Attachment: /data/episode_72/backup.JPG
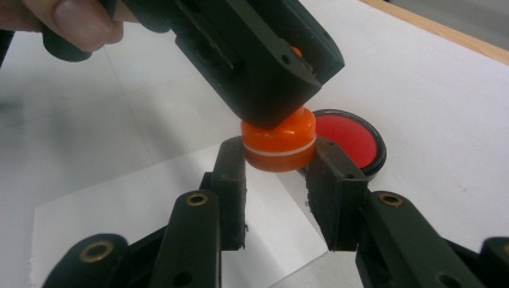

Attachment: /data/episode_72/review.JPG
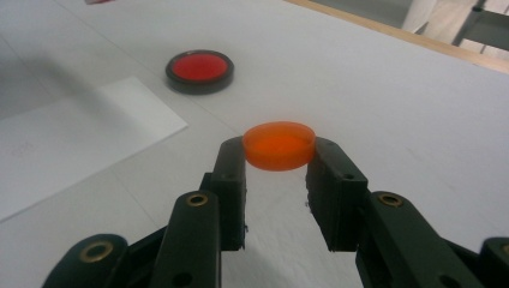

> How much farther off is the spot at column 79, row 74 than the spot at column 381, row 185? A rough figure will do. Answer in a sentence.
Relative to the camera, the spot at column 79, row 74 is deeper than the spot at column 381, row 185 by 9cm.
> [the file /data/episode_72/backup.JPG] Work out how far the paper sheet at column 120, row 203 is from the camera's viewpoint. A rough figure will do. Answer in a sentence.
The scene depth at the paper sheet at column 120, row 203 is 17cm.
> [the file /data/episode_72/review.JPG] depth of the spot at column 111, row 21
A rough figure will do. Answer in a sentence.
The distance from the camera to the spot at column 111, row 21 comes out to 36cm.
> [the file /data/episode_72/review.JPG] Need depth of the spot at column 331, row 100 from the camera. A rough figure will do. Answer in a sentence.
The spot at column 331, row 100 appears at a camera distance of 25cm.
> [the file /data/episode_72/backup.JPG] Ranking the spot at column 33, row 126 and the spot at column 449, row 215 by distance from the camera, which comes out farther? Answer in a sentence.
Between the spot at column 33, row 126 and the spot at column 449, row 215, the greater distance from the camera belongs to the spot at column 33, row 126.
